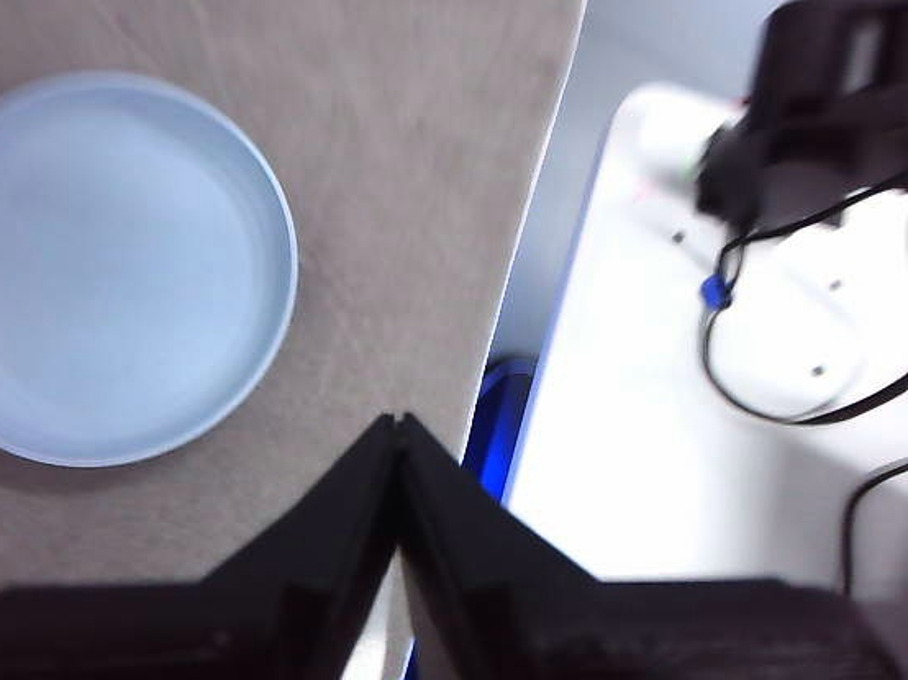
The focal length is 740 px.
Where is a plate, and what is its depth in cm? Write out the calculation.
Pixel: (94, 254)
Edge pixels: (95, 74), (95, 466)
Size in the image = 466 - 74 = 392 px
Actual size: about 21.0 cm
Depth = focal length * actual size / size in the image = 740 * 21.0 / 392 = 39.6 cm
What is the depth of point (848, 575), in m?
0.396
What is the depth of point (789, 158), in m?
0.309
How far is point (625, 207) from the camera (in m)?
0.430
